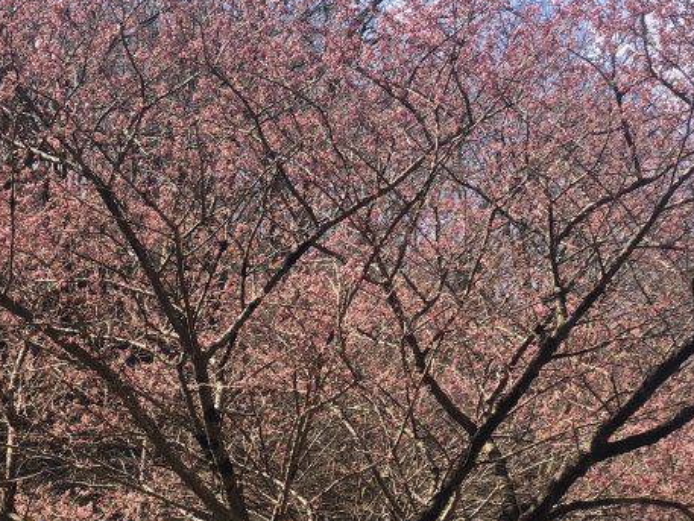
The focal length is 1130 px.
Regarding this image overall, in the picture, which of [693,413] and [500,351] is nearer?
[693,413]

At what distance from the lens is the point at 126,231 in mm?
4063

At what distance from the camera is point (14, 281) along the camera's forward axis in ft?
14.3

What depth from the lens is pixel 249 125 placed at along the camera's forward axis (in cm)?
525

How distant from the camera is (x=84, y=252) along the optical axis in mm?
5464

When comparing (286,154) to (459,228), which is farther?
(459,228)

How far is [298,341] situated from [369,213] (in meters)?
0.74

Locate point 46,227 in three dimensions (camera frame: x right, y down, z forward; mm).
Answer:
(-1482, -162, 5588)

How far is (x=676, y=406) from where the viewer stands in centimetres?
624

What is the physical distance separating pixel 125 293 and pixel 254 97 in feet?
3.80

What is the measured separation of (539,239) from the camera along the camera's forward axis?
19.3ft

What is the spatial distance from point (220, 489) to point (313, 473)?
1490 mm

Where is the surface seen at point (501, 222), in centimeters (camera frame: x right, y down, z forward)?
(75, -18, 555)

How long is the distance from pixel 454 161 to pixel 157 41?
1.91m

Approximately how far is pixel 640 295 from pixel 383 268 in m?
2.03

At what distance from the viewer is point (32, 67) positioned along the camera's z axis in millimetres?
4725

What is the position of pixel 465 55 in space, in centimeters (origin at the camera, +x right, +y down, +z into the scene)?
(50, -87, 499)

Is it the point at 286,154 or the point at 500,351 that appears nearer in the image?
the point at 286,154

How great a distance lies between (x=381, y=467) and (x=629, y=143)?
2.38m

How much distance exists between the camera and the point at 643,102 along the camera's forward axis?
5.01 metres

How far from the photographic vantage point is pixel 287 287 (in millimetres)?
5754
